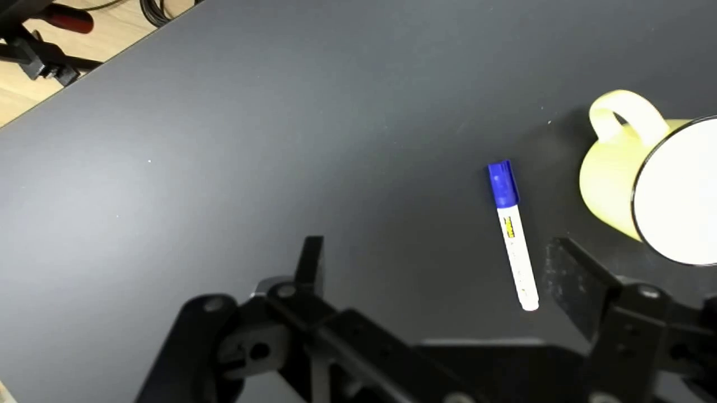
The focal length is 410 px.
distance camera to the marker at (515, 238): 33.8cm
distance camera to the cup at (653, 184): 25.0cm
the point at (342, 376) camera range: 9.3cm
